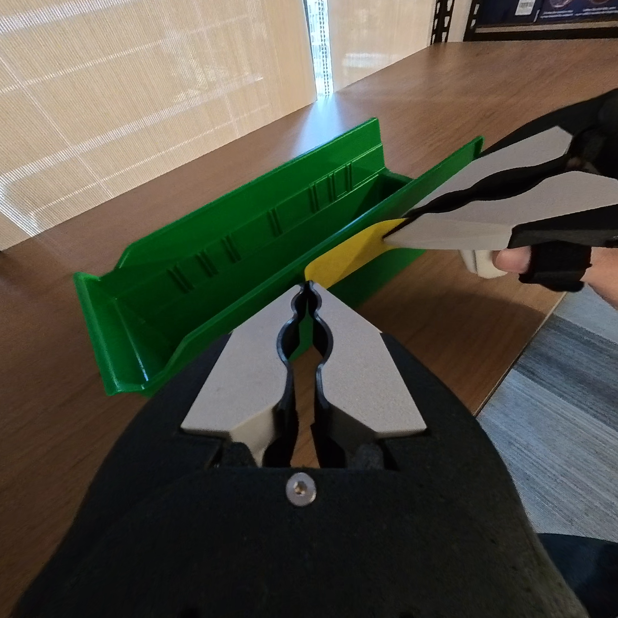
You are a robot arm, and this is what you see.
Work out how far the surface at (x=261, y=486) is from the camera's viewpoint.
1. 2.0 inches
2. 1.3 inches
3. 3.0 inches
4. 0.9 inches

1.

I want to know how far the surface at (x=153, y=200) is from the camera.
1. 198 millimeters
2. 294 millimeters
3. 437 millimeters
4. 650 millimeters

3.

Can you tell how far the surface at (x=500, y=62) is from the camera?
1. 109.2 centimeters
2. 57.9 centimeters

2.

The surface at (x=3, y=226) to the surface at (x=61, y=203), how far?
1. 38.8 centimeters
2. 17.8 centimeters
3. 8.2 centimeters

3.

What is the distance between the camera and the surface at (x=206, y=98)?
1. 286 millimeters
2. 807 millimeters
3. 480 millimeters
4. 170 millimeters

3.

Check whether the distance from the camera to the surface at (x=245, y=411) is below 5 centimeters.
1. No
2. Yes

1.

